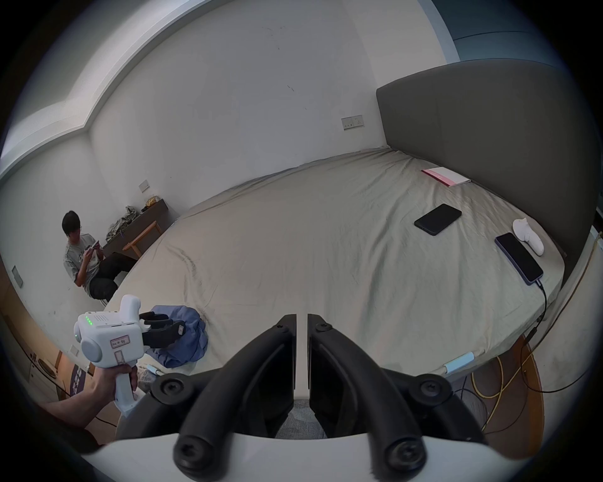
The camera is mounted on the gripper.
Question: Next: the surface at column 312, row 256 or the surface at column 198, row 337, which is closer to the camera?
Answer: The surface at column 198, row 337 is in front.

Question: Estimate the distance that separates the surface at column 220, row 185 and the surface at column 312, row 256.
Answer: Close to 1399 mm.

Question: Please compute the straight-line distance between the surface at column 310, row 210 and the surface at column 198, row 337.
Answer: The distance is about 547 mm.

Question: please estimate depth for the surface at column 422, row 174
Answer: Estimated at 657 mm.

